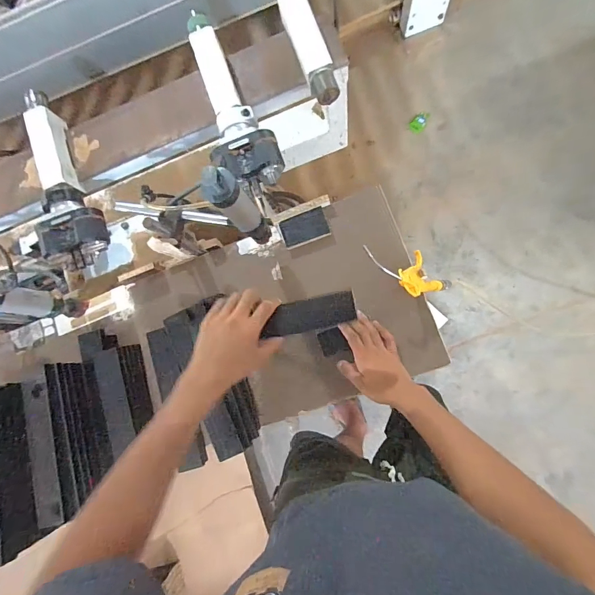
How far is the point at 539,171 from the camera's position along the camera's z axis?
4.708ft

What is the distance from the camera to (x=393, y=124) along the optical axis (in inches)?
59.88

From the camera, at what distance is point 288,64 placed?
802mm

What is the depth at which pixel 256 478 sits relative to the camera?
1.520 meters

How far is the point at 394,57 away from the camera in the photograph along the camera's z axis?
147.2 cm

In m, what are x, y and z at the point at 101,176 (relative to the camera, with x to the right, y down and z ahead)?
(-0.487, -0.301, 0.882)

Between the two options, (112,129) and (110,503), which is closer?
(110,503)

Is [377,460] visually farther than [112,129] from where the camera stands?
No

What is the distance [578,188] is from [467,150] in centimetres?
45.2

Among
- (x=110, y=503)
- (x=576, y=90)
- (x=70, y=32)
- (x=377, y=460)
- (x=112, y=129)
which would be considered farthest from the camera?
(x=70, y=32)

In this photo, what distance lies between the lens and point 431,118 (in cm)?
146.8

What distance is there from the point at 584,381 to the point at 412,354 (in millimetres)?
1225

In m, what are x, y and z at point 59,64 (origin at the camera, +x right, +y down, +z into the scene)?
(-0.994, -0.973, 1.482)

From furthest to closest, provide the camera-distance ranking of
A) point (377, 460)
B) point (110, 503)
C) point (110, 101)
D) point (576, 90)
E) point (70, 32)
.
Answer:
point (110, 101) > point (70, 32) > point (576, 90) > point (377, 460) > point (110, 503)

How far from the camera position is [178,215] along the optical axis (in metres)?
0.654

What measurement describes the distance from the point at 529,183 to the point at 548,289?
0.449m

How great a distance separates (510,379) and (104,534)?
1.537 m

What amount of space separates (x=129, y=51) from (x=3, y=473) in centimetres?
169.0

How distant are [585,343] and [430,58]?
130.5 centimetres

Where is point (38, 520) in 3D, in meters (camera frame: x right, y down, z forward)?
(-0.451, 0.389, 0.619)

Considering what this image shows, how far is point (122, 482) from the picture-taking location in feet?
1.375

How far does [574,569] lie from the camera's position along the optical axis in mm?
372
